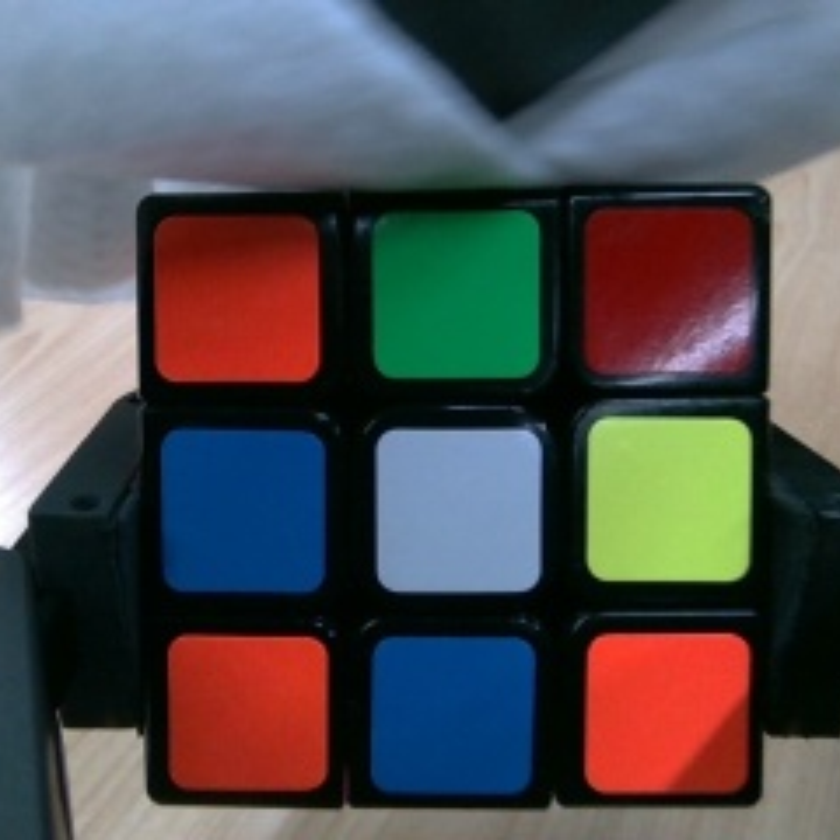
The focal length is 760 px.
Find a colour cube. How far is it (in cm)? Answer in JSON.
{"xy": [453, 369], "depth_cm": 7.4}
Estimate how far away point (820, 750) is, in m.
0.142
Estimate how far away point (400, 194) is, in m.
0.072
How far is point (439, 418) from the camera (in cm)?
7.4
